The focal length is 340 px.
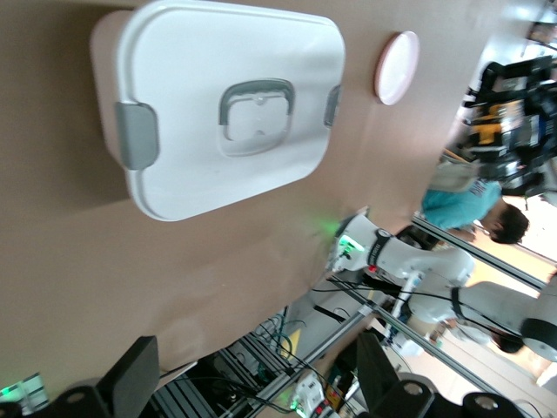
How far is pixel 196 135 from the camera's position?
1.203ft

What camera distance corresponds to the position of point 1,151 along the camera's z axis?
1.236 ft

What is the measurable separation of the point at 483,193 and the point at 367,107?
1.22 meters

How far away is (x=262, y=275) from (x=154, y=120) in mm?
626

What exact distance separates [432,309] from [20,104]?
0.94 m

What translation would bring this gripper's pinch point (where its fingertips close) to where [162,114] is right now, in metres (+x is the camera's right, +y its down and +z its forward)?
(-0.106, -0.158, 0.163)

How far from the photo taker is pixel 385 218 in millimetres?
1329

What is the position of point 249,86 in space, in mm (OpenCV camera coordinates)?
(-37, -145, 388)

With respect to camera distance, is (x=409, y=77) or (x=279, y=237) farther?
(x=409, y=77)

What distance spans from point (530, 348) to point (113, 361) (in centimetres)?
83.0

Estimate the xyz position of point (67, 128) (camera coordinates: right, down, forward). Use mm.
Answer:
(-264, -104, 412)

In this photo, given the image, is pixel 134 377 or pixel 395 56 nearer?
pixel 134 377

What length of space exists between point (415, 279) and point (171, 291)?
0.68 m

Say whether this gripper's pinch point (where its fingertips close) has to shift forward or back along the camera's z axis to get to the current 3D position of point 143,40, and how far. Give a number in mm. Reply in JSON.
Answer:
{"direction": "forward", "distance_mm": 120}

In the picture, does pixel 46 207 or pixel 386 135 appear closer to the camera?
pixel 46 207

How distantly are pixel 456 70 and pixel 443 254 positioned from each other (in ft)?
2.17

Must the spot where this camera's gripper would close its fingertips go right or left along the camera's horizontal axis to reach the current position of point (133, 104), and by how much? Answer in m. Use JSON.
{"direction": "left", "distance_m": 0.124}

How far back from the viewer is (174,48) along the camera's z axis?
306mm

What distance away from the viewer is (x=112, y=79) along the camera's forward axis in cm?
30.2

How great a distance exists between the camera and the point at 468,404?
9.6cm

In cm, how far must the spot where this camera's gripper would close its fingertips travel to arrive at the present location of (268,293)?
81.1

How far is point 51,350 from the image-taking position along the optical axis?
540 mm

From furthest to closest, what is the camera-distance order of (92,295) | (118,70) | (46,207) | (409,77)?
1. (409,77)
2. (92,295)
3. (46,207)
4. (118,70)

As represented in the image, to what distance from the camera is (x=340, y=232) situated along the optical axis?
1090 mm

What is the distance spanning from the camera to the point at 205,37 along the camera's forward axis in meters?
0.32

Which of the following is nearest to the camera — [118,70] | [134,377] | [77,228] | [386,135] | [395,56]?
[134,377]

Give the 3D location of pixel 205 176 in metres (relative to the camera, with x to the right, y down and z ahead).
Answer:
(-0.090, -0.044, 0.404)
